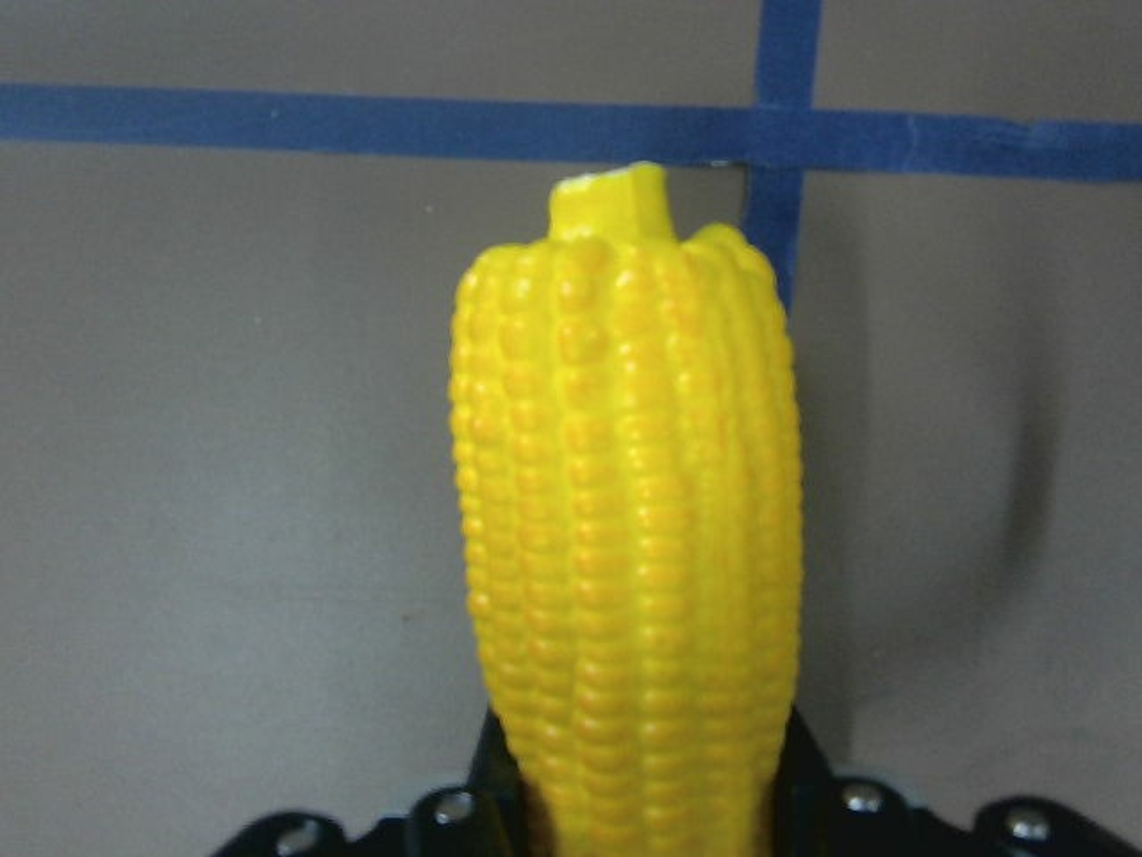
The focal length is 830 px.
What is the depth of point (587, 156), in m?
0.146
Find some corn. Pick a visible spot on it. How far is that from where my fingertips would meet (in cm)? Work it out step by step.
Where the fingertips would meet: pixel (636, 729), depth: about 16.0 cm
Corn: pixel (628, 450), depth: about 10.8 cm
Ahead = object depth - fingertip depth = 10.8 - 16.0 = -5.2 cm
Right of the fingertips: about -0.5 cm
Down from the fingertips: about -5.5 cm
Straight-line distance = sqrt(ahead^2 + right^2 + down^2) = sqrt((-5.2)^2 + (-0.5)^2 + (-5.5)^2) = 7.6 cm
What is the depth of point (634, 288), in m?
0.109
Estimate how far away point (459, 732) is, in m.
0.164
